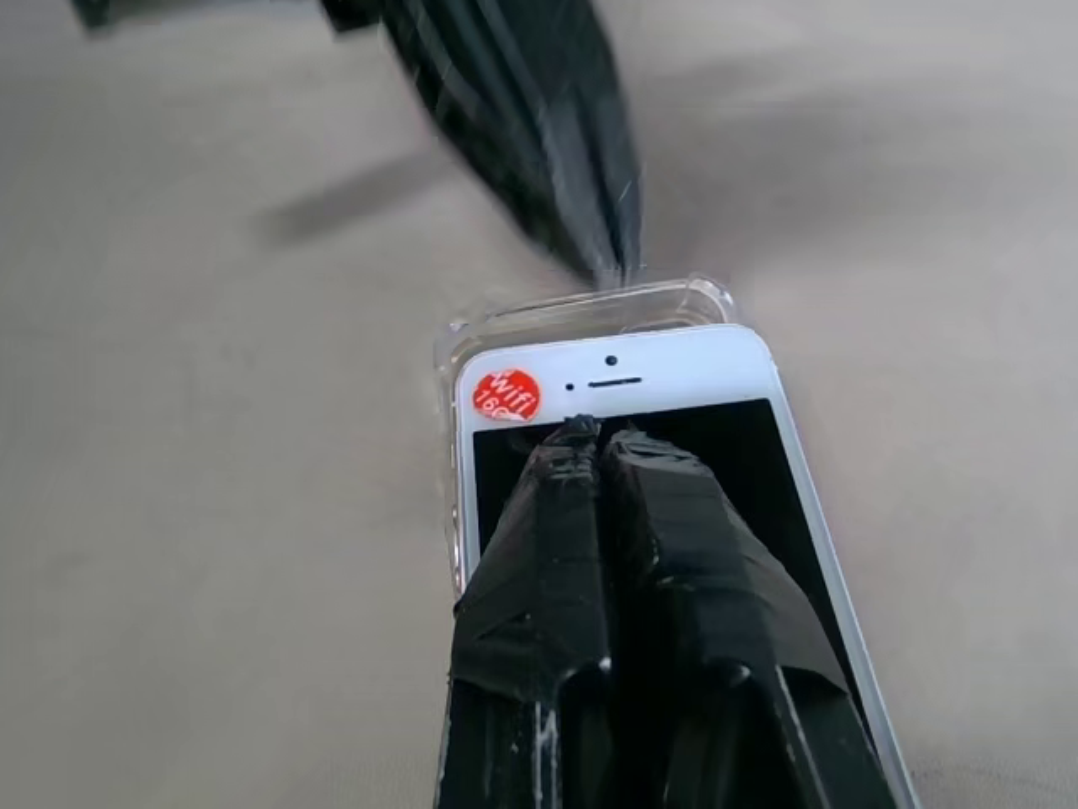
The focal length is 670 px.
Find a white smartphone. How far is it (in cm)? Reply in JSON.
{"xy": [701, 388], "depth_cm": 11.6}
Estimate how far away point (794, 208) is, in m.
0.138
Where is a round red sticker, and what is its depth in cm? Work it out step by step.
Location: (507, 395)
Edges: (474, 395), (539, 395)
Apparent size = 539 - 474 = 65 px
True size: about 1.2 cm
Depth = focal length * true size / apparent size = 670 * 1.2 / 65 = 12.4 cm
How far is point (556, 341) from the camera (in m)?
0.128
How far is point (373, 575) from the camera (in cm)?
10.9
